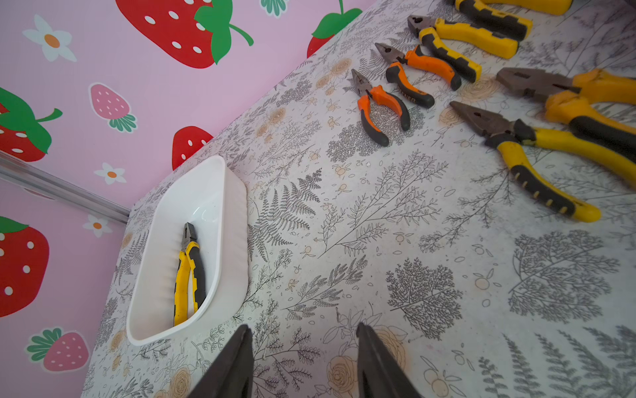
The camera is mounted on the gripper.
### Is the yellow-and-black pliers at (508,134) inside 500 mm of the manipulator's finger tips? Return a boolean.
True

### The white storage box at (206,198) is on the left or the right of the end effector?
Left

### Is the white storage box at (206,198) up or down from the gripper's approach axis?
Down

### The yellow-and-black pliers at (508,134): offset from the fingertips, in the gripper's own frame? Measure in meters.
Right by 0.181 m / up by 0.051 m / forward by 0.146 m

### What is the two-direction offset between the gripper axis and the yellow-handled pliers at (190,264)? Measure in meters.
Left by 0.181 m / down by 0.137 m

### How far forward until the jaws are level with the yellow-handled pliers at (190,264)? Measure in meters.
About 0.201 m

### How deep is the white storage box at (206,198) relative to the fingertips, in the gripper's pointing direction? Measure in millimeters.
About 310 mm

